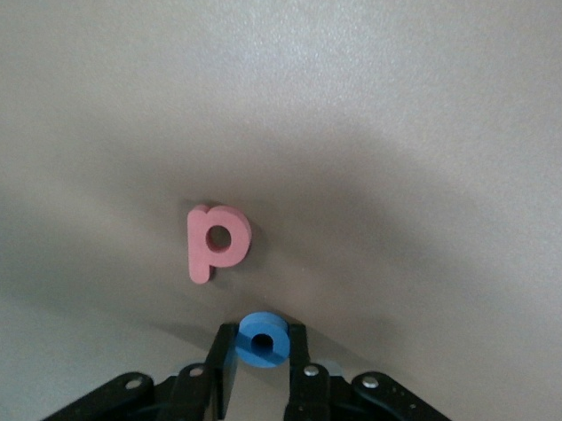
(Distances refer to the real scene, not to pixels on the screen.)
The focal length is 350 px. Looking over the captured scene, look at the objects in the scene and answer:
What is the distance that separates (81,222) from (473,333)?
0.590ft

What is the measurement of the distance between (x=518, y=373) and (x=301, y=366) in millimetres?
110

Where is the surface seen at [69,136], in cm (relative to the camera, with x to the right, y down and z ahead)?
(-8.5, -3.0, 13.8)

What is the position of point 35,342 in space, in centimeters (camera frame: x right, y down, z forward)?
(-11.9, 6.4, 16.6)

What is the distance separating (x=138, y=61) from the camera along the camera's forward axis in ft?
0.425

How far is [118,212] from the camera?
146 mm

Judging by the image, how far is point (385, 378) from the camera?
11.0 centimetres

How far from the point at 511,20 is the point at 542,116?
0.118 feet

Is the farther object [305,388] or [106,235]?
[106,235]

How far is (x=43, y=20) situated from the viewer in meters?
0.127

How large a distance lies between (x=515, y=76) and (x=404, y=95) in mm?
39

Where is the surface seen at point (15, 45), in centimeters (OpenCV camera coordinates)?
(-10.0, -6.2, 13.0)

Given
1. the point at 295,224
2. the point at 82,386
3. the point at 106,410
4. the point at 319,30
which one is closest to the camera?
the point at 106,410

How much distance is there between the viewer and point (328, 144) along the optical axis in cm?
13.4

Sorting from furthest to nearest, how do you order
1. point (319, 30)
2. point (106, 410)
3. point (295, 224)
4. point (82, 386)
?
point (82, 386)
point (295, 224)
point (319, 30)
point (106, 410)

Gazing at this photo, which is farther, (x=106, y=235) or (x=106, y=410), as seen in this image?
(x=106, y=235)

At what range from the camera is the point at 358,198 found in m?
0.139

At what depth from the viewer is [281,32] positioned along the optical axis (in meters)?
0.124

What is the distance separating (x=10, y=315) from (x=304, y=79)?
173mm

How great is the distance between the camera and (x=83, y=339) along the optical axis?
0.164m

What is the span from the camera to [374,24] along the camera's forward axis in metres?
0.121

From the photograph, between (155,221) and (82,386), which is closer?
(155,221)

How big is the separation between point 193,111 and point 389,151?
0.254ft
